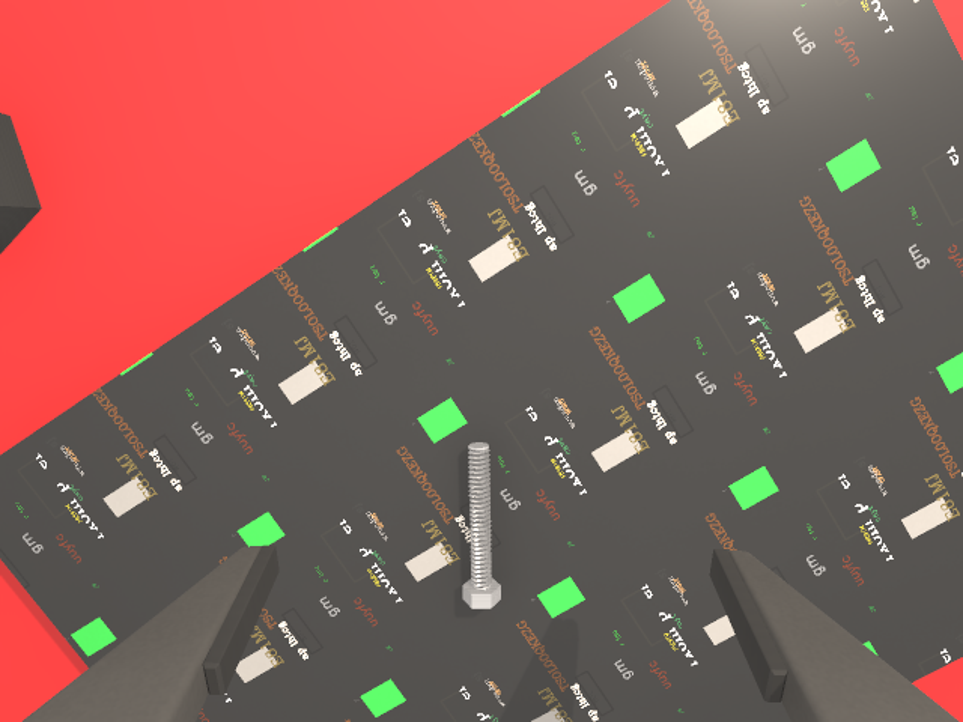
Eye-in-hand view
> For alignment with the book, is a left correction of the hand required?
no
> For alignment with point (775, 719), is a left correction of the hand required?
no
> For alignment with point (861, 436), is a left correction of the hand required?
no
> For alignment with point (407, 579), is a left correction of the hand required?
yes
